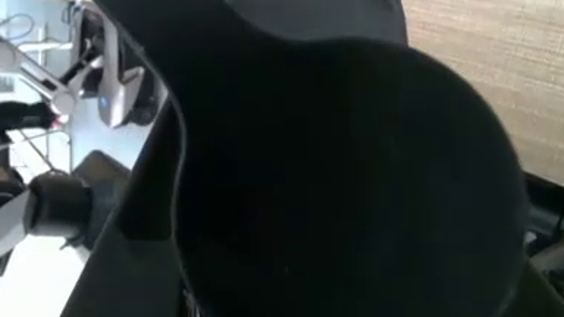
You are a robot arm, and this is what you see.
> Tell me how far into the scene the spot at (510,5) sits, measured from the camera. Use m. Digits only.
0.353
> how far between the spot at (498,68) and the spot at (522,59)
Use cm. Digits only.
1.7
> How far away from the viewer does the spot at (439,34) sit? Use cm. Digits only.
39.2
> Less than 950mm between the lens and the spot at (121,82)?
no
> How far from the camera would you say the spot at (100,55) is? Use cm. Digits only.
199.8
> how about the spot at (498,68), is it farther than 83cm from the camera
no
